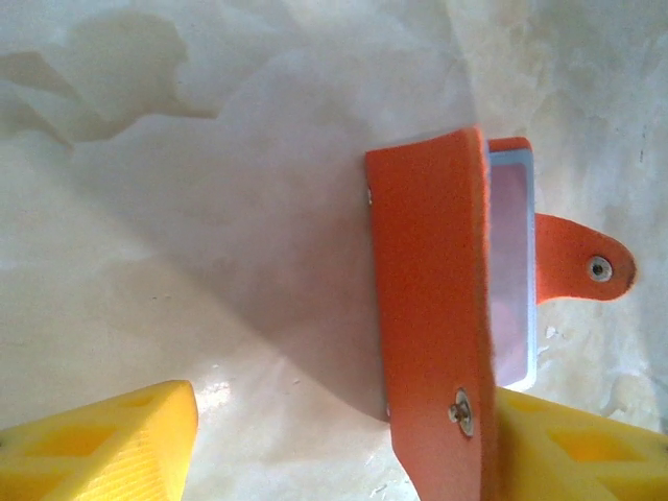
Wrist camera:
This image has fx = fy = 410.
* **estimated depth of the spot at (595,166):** 20.9 cm
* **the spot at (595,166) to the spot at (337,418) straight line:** 18.1 cm
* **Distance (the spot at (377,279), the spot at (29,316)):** 9.6 cm
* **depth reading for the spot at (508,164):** 14.7 cm
